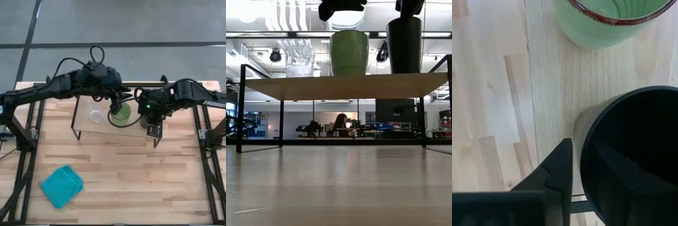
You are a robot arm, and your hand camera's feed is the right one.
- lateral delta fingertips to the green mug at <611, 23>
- Right by 1.6 centimeters.
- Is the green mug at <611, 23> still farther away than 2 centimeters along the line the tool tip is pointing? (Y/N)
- Y.
